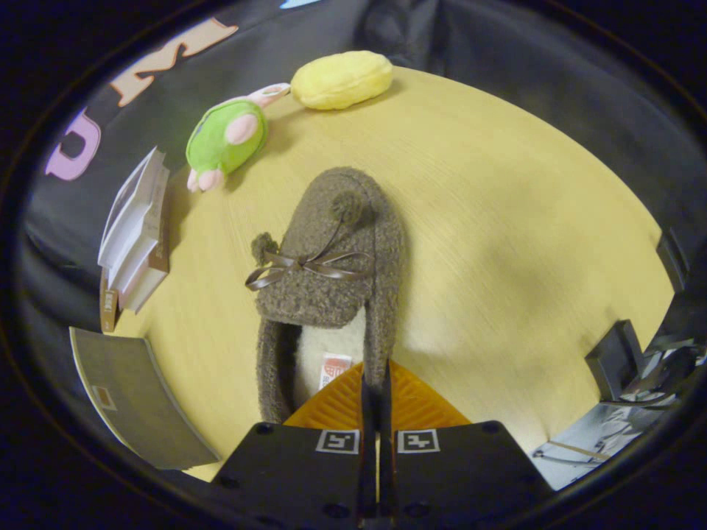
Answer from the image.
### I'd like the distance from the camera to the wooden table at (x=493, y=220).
Around 7.4 in.

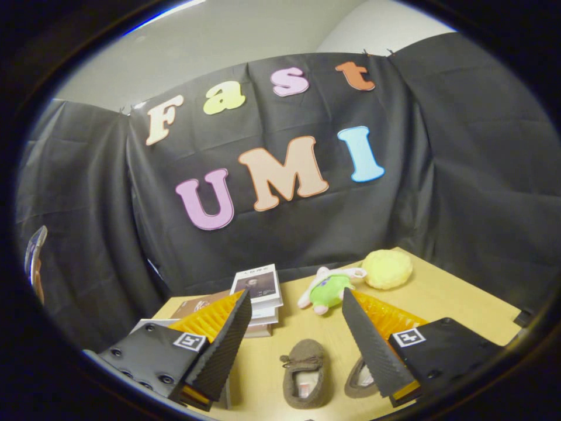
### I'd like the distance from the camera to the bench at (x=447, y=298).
Around 12.9 in.

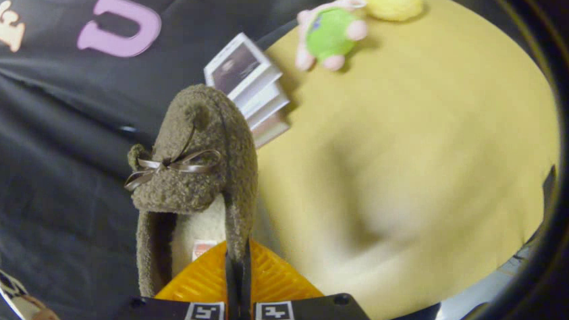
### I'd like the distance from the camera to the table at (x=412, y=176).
Around 11.5 in.

